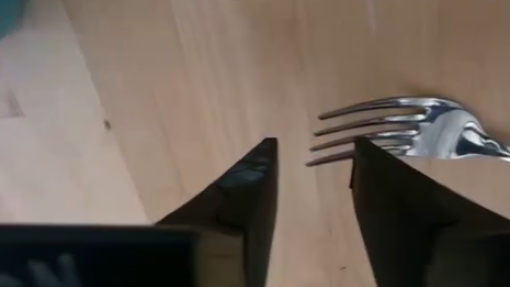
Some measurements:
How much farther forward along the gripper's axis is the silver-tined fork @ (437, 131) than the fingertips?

2.0cm.

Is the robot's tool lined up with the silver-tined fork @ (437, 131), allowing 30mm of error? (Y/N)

N.

